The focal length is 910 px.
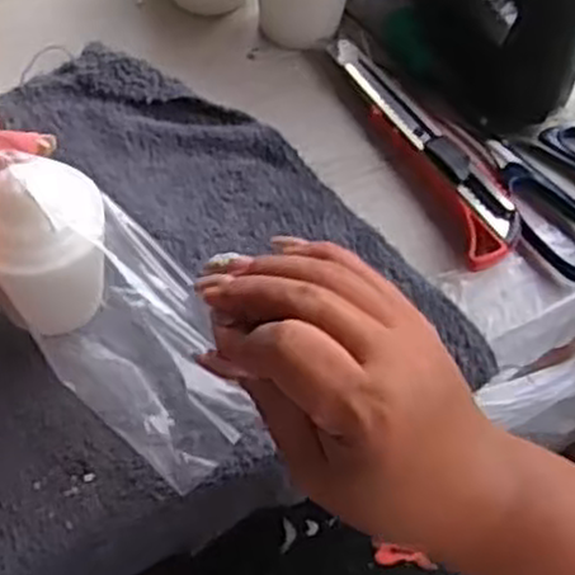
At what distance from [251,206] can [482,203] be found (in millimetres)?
116

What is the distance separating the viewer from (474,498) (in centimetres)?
32.5

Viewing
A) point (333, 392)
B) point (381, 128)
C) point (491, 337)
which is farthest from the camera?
point (381, 128)

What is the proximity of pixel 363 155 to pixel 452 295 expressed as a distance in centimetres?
9.3

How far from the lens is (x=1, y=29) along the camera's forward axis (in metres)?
0.52

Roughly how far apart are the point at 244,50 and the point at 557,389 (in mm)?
257

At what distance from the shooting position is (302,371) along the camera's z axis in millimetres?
304

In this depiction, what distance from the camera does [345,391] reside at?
30.0 centimetres

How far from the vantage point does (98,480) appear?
1.284 ft

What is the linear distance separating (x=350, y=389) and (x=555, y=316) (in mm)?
196

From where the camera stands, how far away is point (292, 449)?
32.9 centimetres

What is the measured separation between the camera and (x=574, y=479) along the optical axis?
0.36 m

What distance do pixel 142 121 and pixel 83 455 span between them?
0.18 m

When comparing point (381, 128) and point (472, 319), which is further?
point (381, 128)

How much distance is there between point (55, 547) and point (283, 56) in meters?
0.29

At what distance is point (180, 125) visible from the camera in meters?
0.48

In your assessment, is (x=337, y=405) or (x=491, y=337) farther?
(x=491, y=337)

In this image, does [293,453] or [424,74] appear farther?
[424,74]

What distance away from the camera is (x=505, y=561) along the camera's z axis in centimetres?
33.7

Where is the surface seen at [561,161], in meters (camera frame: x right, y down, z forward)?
(0.146, -0.068, 0.489)

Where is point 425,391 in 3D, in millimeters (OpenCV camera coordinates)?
(47, 35, 316)

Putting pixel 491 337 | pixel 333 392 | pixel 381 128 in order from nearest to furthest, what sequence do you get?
1. pixel 333 392
2. pixel 491 337
3. pixel 381 128

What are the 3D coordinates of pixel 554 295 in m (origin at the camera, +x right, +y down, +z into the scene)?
(0.131, 0.003, 0.456)
